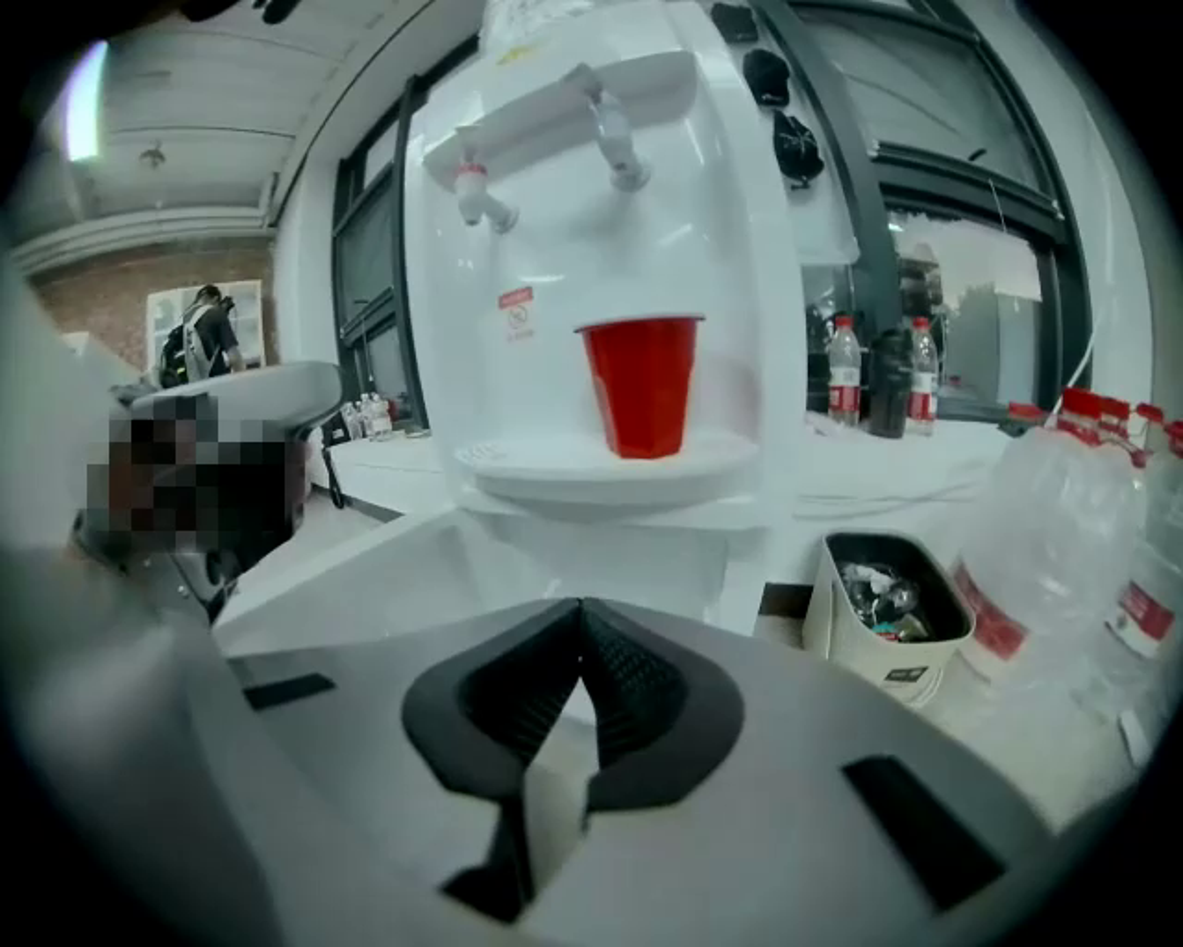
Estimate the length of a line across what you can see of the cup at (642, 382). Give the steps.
True size ~ 7.4 cm
Edge pixels: (638, 318), (648, 458)
Size in the image = sqrt((648 - 638)**2 + (458 - 318)**2) = 140 px
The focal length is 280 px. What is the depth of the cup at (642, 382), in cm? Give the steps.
Distance = focal length * true size / size in the image = 280 * 7.4 / 140 = 14.8 cm
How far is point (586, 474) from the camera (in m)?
0.162
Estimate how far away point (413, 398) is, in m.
1.148
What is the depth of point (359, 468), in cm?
114.0
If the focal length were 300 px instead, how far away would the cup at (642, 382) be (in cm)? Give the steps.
Distance = focal length * true size / size in the image = 300 * 7.4 / 140 = 15.9 cm
